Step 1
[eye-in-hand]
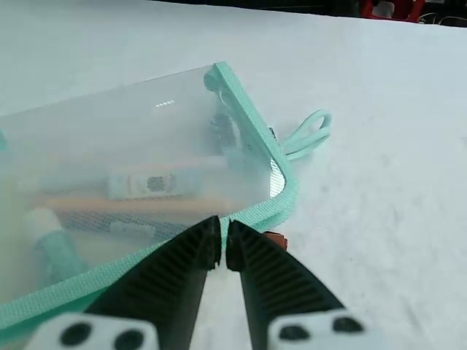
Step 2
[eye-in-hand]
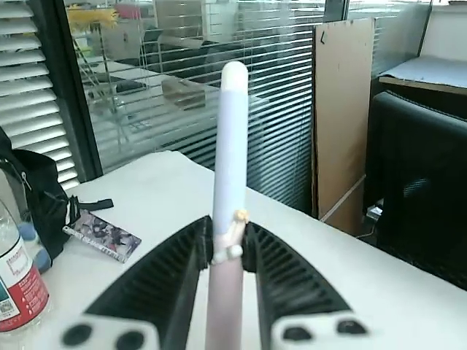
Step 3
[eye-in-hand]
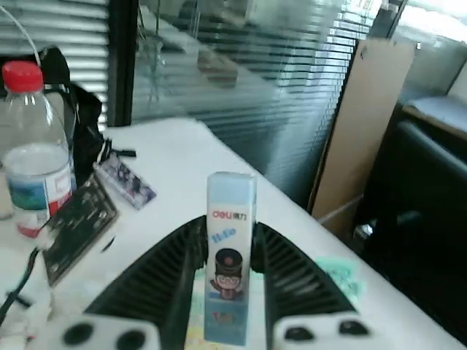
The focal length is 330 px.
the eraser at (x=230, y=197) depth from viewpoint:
12.5 cm
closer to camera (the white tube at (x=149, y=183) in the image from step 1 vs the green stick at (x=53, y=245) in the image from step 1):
the green stick
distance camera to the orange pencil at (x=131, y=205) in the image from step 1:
21.8 cm
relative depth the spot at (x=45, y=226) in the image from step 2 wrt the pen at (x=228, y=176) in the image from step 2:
28.7 cm
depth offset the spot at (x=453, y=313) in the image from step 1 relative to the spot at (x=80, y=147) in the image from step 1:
-5.6 cm
